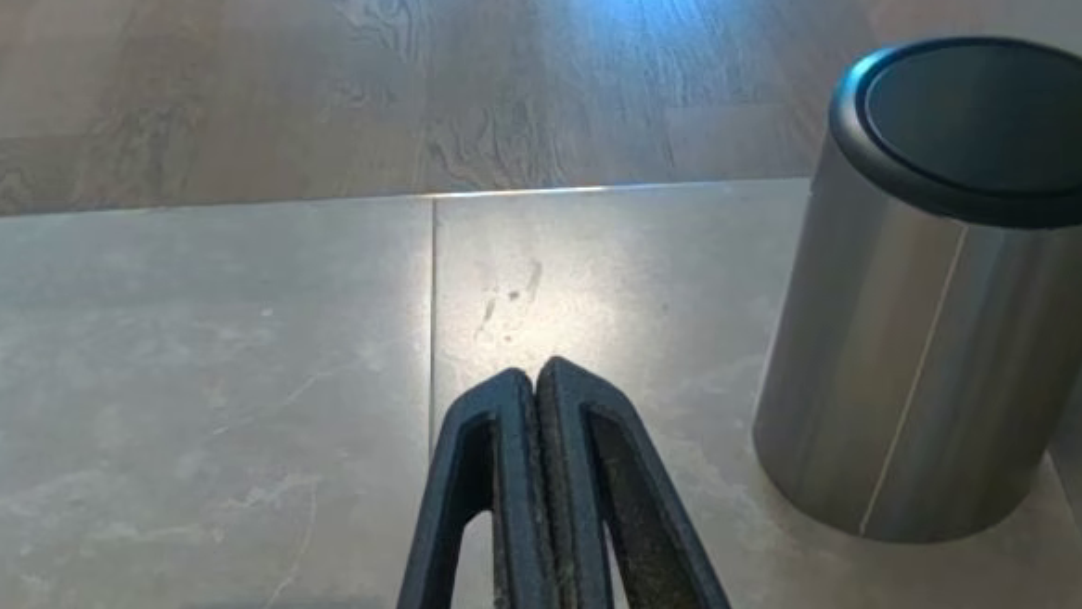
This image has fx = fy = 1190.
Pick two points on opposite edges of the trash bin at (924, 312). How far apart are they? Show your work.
Physical span ~ 35.9 cm
Opposite edges: (834, 526), (1037, 46)
Span in pixels = sqrt((1037 - 834)**2 + (526 - 46)**2) = 521 px
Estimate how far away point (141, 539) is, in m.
0.939
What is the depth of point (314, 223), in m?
1.166
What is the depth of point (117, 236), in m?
1.175
